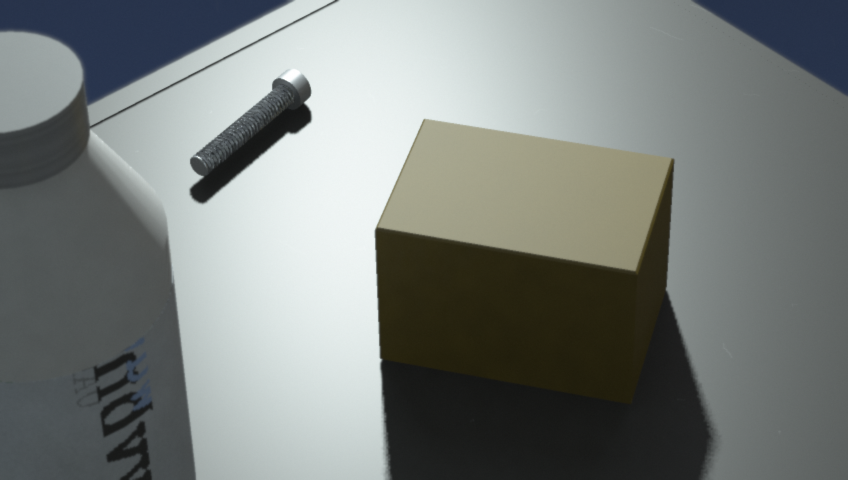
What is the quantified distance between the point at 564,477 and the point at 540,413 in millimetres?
20

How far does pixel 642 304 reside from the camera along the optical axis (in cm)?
56.2

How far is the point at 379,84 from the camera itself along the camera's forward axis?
0.661 m

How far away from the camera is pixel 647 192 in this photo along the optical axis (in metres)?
0.565

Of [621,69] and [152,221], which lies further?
[621,69]

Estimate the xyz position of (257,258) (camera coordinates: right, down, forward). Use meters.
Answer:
(-0.040, 0.004, 0.611)

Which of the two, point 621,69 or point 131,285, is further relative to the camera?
point 621,69

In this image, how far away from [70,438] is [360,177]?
6.41 inches

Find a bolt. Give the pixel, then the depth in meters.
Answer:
(253, 120), 0.640 meters

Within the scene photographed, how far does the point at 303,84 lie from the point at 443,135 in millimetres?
78

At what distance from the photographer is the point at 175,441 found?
20.16 inches

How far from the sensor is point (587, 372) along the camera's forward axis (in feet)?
1.864

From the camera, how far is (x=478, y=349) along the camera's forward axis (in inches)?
22.55

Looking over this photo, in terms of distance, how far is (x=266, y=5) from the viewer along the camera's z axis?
3.274m

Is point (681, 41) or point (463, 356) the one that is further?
point (681, 41)

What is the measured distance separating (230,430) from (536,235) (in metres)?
0.081

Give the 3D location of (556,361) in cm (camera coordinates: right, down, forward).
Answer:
(2.9, 2.7, 56.8)

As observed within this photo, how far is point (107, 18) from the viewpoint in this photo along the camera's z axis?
3.259 metres
